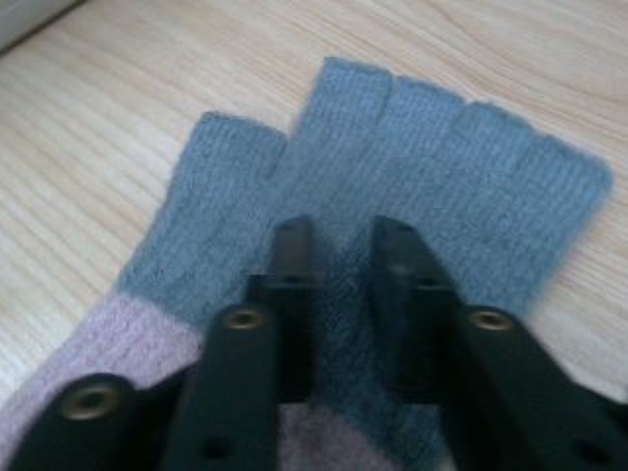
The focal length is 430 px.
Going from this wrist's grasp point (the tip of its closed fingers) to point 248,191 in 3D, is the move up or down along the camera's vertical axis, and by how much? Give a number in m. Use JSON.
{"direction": "up", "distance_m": 0.018}

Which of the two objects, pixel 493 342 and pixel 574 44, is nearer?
pixel 493 342

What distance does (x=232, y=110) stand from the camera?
0.147 meters

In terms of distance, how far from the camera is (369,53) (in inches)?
6.35

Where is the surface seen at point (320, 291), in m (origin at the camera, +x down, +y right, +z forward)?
(0.012, 0.001, 0.095)

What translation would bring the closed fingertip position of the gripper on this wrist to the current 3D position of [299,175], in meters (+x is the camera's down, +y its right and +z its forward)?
(-0.023, -0.009, 0.003)

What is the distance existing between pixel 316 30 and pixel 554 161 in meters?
0.103

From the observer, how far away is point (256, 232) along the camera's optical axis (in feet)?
0.329

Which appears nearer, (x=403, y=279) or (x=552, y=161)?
(x=403, y=279)

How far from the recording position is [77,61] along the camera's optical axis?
0.158 metres

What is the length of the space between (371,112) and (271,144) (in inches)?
1.27

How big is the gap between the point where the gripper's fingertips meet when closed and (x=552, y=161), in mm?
63

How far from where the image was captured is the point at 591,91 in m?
0.153

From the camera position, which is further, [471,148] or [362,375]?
[471,148]

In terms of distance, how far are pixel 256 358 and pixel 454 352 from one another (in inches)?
1.24

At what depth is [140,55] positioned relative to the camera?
160 millimetres

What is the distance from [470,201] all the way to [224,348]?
2.93 inches

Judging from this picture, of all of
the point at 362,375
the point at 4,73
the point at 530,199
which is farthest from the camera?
the point at 4,73

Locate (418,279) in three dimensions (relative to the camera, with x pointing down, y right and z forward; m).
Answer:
(0.008, 0.018, 0.075)

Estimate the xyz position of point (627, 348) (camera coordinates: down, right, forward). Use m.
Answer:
(0.029, 0.079, 0.110)

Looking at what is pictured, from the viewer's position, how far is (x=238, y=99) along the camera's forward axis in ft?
0.491

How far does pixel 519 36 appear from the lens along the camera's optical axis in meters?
0.167

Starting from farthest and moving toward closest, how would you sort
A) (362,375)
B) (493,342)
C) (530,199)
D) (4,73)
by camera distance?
(4,73)
(530,199)
(362,375)
(493,342)

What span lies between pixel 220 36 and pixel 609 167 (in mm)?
144

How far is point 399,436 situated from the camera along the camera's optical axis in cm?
7.9

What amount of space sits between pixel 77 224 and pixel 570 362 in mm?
140

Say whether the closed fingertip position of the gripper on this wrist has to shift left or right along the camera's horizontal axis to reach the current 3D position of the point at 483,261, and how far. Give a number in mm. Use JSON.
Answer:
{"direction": "right", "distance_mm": 35}
